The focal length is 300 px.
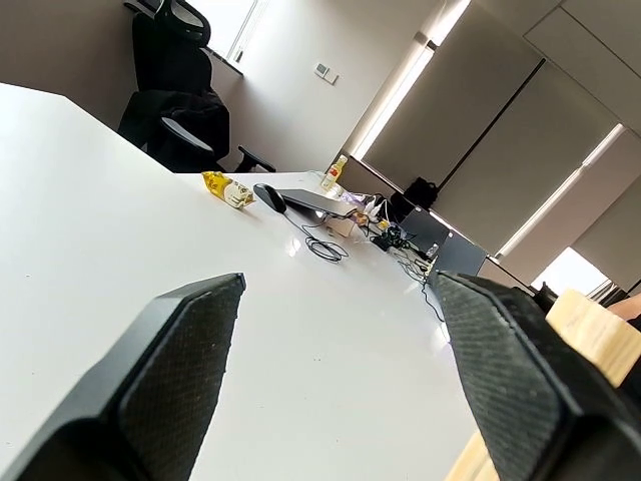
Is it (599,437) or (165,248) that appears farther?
(165,248)

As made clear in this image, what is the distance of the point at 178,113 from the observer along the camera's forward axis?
50.83 inches

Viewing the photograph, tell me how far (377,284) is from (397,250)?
683mm

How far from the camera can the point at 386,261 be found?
3.636 ft

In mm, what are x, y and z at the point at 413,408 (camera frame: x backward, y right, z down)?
(-430, 115, 208)

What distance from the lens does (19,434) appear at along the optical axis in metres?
0.162

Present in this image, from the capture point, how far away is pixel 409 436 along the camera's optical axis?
374 mm

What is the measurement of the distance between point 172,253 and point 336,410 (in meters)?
0.268

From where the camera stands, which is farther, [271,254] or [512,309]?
[271,254]

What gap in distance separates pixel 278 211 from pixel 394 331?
16.11 inches

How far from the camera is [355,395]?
1.224 ft

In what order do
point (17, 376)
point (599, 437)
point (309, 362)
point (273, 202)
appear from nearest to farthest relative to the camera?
point (599, 437), point (17, 376), point (309, 362), point (273, 202)

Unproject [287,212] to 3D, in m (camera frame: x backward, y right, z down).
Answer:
(-0.822, -0.118, -0.130)

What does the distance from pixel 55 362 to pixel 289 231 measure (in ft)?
1.746

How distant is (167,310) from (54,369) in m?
0.205

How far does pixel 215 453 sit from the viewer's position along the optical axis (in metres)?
0.220

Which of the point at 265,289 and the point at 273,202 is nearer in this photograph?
the point at 265,289

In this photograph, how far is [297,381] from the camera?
0.330 m

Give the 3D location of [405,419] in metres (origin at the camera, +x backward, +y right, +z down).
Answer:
(-0.397, 0.096, 0.207)

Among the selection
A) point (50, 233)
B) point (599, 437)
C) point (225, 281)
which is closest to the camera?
point (599, 437)

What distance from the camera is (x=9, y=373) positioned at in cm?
18.1

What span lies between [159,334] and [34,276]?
0.890 feet

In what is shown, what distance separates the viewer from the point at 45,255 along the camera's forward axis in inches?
10.31
